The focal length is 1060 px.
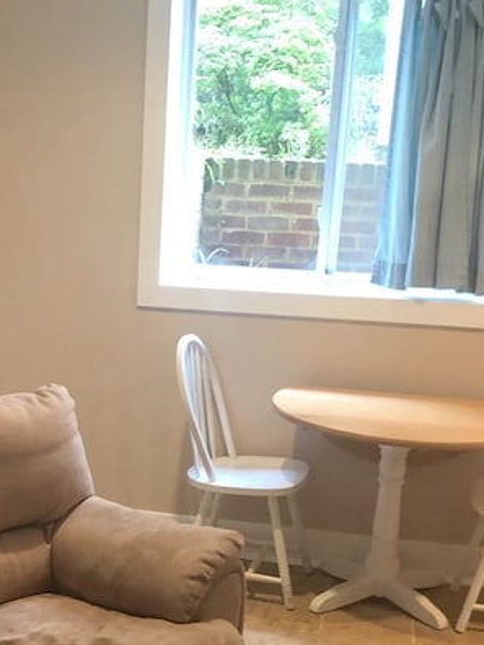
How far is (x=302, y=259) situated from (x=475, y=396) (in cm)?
88

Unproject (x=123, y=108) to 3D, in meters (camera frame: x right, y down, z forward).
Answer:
(-0.47, -0.84, 4.27)

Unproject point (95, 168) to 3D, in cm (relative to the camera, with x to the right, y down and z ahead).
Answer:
(-59, -61, 431)

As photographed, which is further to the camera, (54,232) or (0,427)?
(54,232)

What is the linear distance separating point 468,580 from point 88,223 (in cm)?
209

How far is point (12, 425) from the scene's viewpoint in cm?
275

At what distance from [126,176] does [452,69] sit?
1.29 meters

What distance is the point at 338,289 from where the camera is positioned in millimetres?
4339

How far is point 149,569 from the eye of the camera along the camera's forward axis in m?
2.61

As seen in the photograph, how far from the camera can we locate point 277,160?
439 centimetres

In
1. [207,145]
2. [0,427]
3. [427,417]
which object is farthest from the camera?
[207,145]

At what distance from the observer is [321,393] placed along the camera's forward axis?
4.07 metres

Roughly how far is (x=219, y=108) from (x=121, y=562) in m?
2.30

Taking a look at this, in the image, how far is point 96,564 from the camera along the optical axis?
8.80 feet

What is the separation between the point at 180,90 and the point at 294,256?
80 cm

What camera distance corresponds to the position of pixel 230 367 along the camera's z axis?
4.30 m

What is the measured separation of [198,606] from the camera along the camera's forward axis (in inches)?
100

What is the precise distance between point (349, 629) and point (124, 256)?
1.72 metres

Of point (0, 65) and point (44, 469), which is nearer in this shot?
point (44, 469)

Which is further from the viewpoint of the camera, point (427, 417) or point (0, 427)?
point (427, 417)

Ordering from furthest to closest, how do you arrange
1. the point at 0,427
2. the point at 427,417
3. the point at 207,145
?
the point at 207,145, the point at 427,417, the point at 0,427

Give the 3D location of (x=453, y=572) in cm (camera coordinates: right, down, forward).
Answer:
(85, 100, 423)

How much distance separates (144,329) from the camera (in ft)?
14.2
